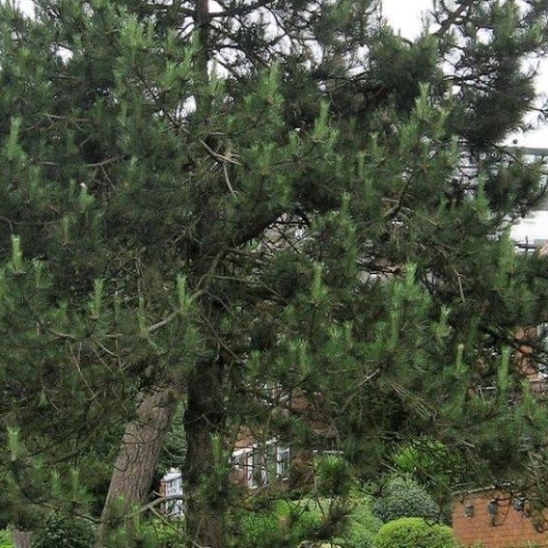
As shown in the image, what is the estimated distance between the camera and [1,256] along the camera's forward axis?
439 inches

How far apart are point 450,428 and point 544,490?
1.20 m

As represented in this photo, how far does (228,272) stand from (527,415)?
10.4ft

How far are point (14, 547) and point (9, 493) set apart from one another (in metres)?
29.9

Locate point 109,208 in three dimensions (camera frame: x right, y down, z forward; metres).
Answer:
(-1.28, -0.51, 10.84)

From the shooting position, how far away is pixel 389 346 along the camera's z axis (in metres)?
9.64

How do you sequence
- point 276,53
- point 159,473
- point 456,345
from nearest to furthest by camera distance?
1. point 456,345
2. point 276,53
3. point 159,473

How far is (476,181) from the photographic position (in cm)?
1221

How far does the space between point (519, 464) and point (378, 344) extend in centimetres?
171

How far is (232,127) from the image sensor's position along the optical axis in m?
11.1

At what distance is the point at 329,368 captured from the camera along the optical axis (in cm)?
989

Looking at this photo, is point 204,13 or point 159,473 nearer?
point 204,13

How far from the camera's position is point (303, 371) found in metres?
9.71

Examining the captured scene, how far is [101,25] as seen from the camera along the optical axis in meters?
11.1

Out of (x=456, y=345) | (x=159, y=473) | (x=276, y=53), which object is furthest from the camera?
(x=159, y=473)

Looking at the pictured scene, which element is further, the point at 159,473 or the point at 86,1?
the point at 159,473

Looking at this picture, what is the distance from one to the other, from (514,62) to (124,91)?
12.1 ft

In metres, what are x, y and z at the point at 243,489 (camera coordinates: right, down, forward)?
(-0.23, 1.65, 10.52)

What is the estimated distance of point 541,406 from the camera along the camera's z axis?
33.3ft

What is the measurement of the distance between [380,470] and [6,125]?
4.19 meters

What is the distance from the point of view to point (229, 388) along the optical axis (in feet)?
40.5

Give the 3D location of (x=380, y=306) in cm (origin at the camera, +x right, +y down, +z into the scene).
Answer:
(82, 25, 1073)

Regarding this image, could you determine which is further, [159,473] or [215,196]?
[159,473]
